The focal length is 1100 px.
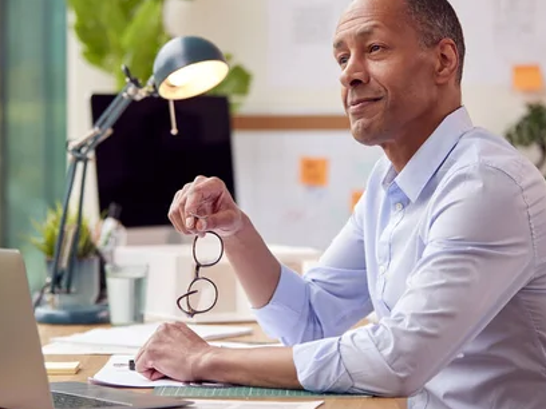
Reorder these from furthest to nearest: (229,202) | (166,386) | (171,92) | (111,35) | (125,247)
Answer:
1. (111,35)
2. (125,247)
3. (171,92)
4. (229,202)
5. (166,386)

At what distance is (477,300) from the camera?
151 centimetres

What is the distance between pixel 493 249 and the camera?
5.05 feet

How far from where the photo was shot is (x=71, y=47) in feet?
13.7

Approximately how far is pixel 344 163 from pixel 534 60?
0.79 m

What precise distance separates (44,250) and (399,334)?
4.22 feet

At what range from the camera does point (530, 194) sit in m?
1.60

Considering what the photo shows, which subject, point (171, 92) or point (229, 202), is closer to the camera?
point (229, 202)

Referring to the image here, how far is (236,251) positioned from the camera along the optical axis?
1935 millimetres

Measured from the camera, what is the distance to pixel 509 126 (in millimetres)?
3988

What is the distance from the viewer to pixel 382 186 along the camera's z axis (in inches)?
75.2

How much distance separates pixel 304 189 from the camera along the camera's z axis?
410 centimetres

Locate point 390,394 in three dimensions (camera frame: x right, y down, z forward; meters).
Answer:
(0.16, 0.26, 1.49)

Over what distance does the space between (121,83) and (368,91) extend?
204 cm

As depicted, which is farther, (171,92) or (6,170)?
(6,170)

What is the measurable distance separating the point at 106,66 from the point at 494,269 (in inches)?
99.0

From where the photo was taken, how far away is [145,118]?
2934 mm

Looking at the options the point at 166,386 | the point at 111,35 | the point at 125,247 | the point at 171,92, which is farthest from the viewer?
the point at 111,35

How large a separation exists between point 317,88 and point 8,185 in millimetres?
1175

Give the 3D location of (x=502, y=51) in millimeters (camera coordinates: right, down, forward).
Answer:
(839, -560, 4018)

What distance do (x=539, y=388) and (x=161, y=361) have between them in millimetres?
561

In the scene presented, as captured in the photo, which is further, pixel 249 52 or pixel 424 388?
pixel 249 52

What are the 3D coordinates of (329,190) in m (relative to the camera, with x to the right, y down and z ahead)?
(0.21, -0.05, 4.10)
